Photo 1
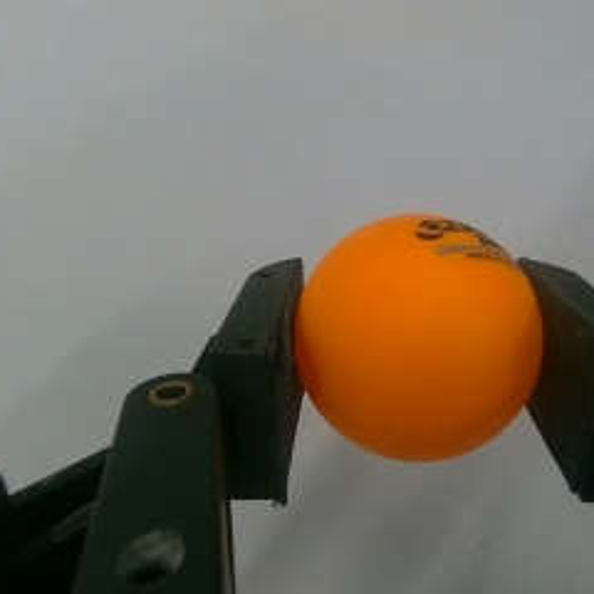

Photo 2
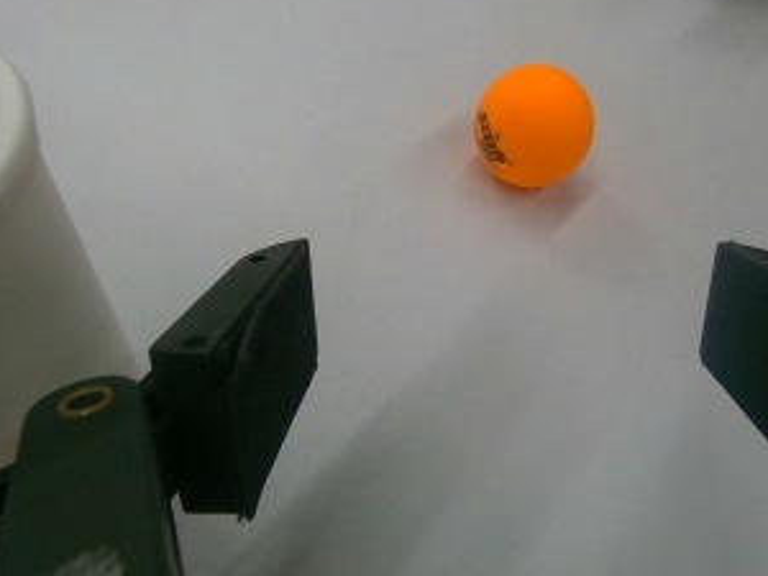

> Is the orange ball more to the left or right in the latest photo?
right
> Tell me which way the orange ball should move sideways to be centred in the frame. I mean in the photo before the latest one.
left
